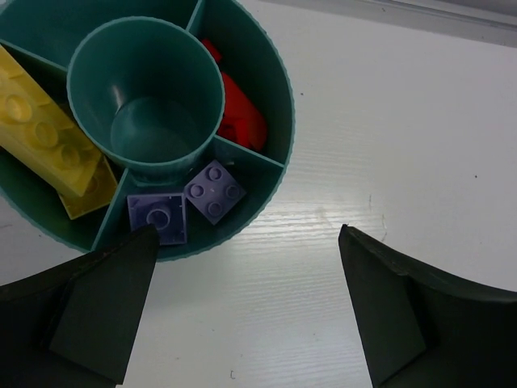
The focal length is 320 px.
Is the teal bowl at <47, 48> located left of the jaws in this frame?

yes

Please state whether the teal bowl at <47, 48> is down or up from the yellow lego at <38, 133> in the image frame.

up

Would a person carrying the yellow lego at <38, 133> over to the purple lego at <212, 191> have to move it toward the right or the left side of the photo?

right

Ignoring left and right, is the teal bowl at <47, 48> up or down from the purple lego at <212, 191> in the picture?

up

